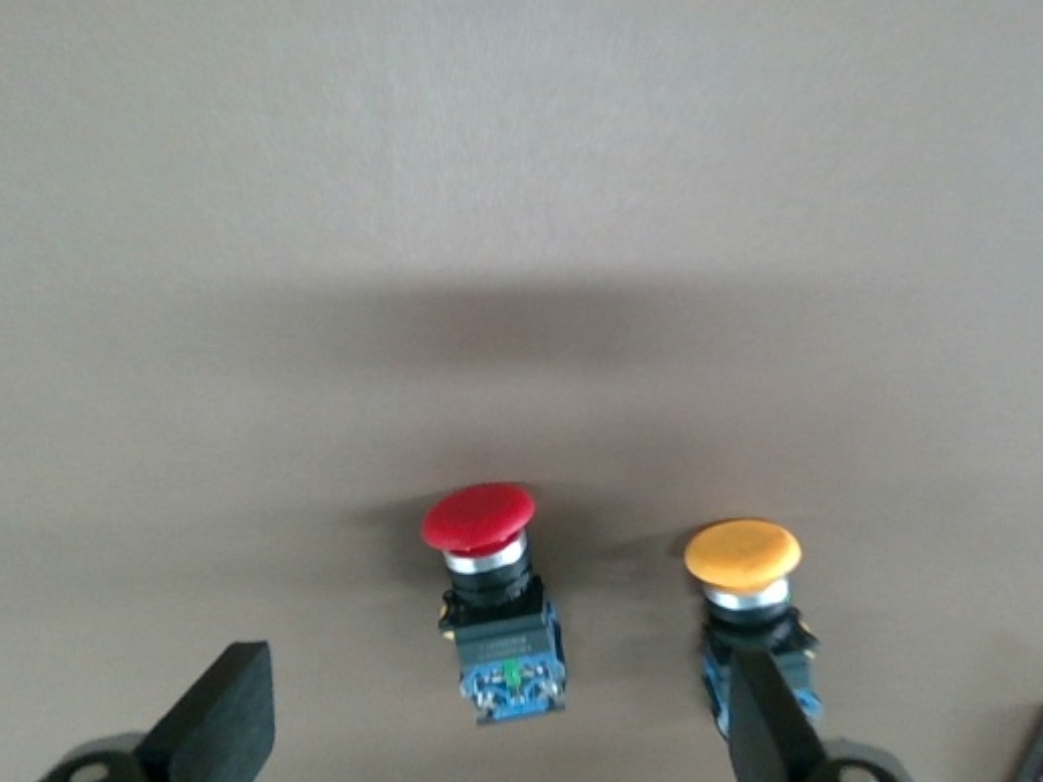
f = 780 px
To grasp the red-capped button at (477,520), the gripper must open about 3.6 cm.
